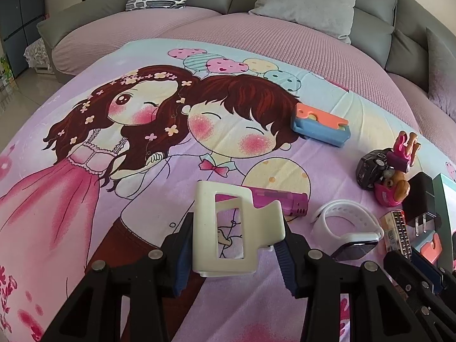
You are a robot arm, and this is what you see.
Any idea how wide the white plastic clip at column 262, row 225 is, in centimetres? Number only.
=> 4.6
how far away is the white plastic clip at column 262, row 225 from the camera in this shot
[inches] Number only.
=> 4.0
